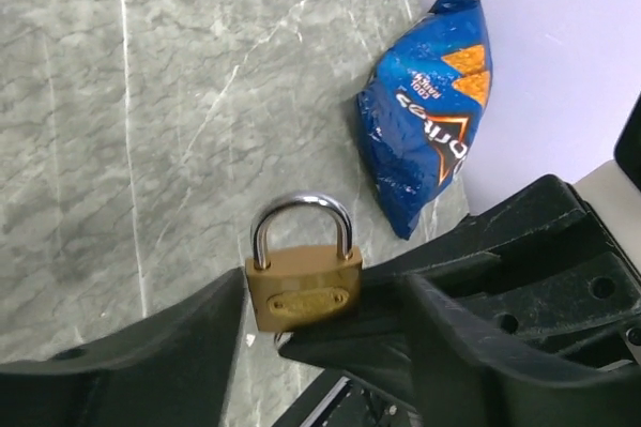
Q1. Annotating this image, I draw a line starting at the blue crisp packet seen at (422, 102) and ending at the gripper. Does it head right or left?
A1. Left.

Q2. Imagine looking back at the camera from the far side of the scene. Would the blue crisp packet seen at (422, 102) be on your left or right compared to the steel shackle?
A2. Left.

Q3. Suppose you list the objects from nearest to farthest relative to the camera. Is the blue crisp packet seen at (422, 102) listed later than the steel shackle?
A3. Yes.

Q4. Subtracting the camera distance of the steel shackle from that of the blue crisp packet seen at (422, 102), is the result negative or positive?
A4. Positive.

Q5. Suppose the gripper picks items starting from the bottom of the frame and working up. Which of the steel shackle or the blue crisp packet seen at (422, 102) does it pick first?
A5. The steel shackle.

